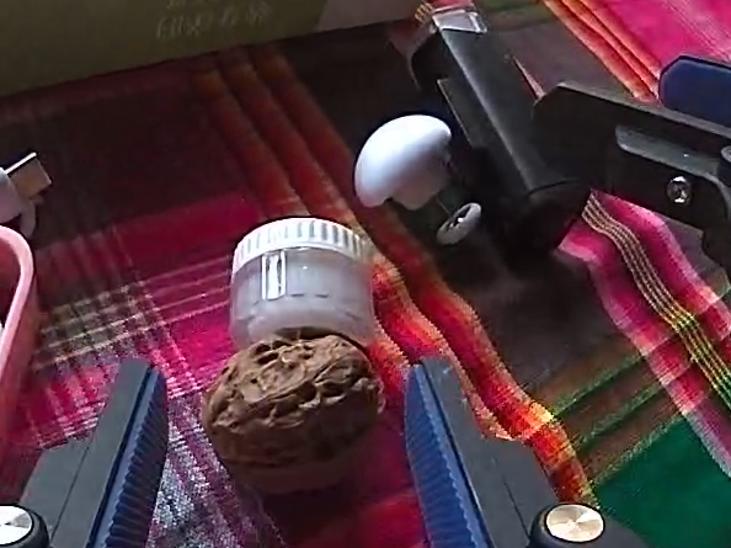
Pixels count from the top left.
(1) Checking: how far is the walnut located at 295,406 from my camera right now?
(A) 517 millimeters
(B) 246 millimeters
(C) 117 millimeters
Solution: (C) 117 millimeters
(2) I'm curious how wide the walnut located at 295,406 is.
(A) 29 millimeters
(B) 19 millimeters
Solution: (A) 29 millimeters
